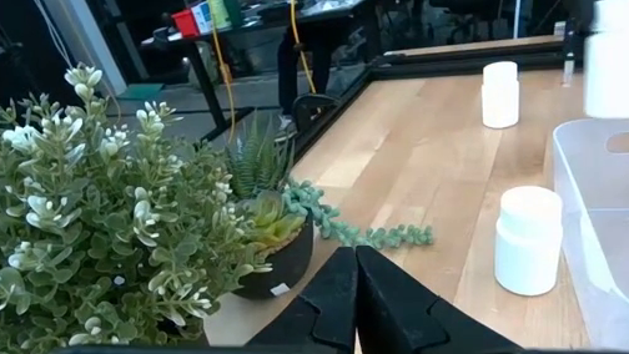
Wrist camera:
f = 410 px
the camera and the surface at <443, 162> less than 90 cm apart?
Yep
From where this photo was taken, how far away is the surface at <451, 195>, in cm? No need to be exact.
41 cm
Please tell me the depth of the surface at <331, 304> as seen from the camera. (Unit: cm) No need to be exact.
7 cm
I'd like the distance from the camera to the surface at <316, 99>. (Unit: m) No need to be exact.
0.65 m
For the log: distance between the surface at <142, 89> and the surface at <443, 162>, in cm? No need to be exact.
476 cm
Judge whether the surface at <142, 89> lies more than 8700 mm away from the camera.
Nope
